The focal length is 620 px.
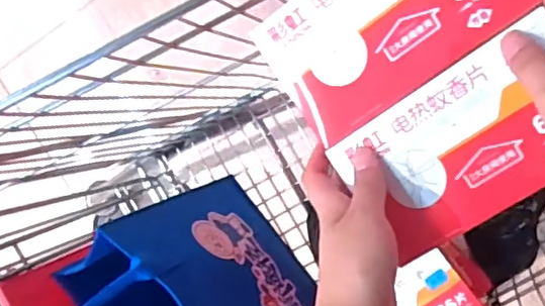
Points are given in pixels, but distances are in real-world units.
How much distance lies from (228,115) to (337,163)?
0.464m

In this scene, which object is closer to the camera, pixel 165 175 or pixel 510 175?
pixel 510 175

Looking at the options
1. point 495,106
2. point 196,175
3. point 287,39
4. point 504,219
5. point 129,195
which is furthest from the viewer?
point 196,175

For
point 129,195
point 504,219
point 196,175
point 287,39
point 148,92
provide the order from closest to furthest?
point 287,39, point 148,92, point 504,219, point 129,195, point 196,175

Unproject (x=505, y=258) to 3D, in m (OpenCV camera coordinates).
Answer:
(0.307, 0.138, 0.798)

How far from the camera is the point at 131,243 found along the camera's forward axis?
26.19 inches

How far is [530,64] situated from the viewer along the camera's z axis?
391 mm

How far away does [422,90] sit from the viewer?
0.443 meters

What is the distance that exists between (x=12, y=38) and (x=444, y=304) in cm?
126.4

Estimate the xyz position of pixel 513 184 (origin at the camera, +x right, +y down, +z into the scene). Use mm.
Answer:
(170, 22, 430)

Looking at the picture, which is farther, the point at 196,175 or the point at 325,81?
the point at 196,175

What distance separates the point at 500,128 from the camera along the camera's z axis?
0.427 meters

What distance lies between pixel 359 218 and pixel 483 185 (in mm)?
100

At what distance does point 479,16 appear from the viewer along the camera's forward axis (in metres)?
0.426

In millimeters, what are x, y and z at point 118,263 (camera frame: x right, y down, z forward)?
(-170, 123, 694)

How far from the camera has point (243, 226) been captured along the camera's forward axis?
0.821m

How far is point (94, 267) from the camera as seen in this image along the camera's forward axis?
2.233ft

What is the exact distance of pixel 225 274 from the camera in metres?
0.721

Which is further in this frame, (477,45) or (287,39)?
(287,39)

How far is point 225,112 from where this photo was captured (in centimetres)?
90.4

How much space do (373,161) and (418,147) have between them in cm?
3.3

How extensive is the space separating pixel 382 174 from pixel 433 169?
0.119 ft

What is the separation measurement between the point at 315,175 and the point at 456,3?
0.515 ft
